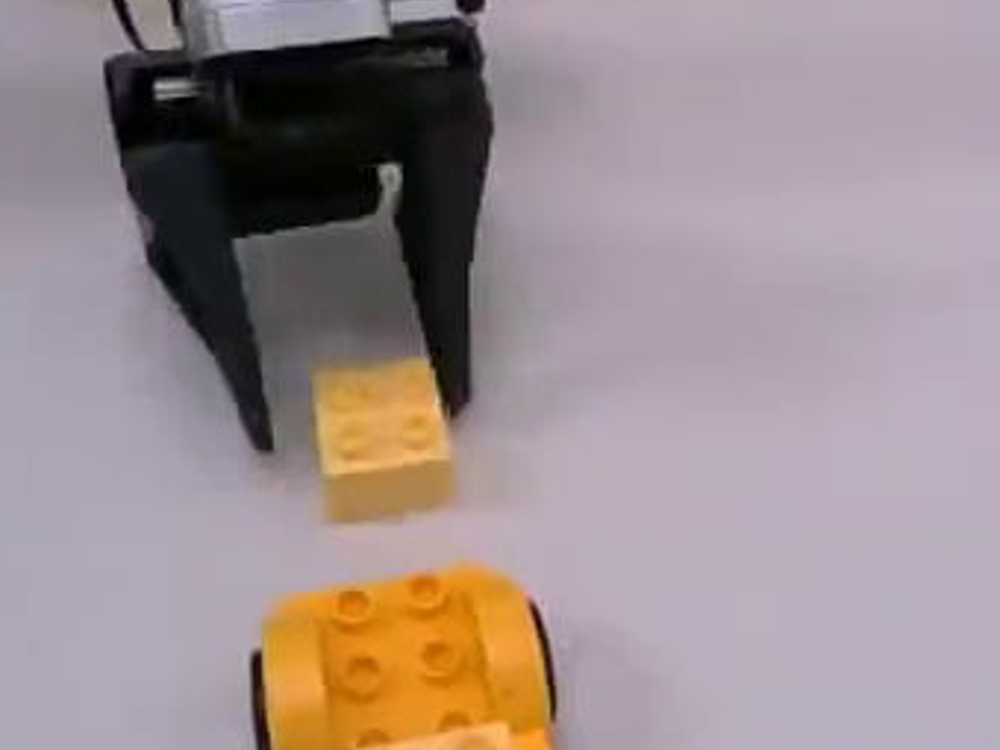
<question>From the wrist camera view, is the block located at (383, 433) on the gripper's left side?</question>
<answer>Yep</answer>
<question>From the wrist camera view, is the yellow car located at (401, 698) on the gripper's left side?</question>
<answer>Yep</answer>
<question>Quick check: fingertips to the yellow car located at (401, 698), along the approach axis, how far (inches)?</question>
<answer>3.8</answer>
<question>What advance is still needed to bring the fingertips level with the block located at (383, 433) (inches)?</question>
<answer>6.6</answer>
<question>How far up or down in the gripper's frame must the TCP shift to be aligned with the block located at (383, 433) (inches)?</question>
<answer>down: 3.9</answer>
